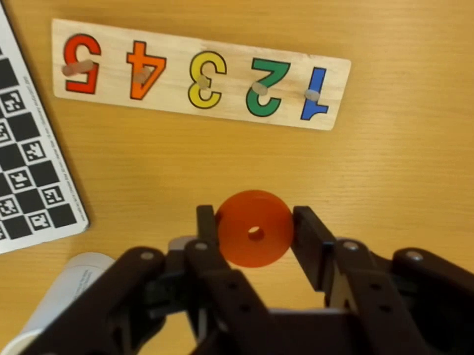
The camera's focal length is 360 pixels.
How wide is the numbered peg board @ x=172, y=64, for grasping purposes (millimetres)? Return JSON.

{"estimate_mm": 53}

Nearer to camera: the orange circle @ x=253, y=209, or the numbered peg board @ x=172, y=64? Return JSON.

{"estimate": "orange circle"}

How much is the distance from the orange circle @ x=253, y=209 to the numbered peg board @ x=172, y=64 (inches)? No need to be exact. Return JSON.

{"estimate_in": 6}

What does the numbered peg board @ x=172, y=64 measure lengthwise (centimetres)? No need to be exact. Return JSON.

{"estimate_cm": 21}

